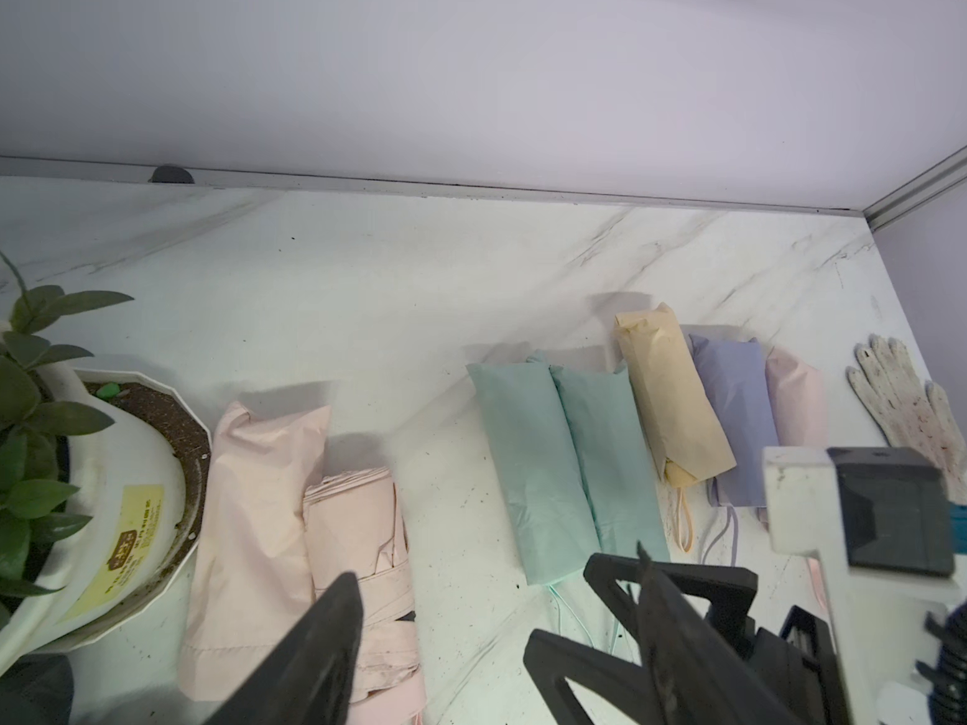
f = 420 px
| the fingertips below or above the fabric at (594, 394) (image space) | Below |
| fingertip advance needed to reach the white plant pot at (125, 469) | 11 cm |
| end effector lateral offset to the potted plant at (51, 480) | Left 16 cm |
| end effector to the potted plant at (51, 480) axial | 5 cm |
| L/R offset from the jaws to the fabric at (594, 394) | Right 8 cm |
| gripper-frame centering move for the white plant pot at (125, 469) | Left 20 cm / down 6 cm |
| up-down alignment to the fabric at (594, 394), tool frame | Down 11 cm |
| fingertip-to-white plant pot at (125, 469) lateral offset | Left 20 cm |
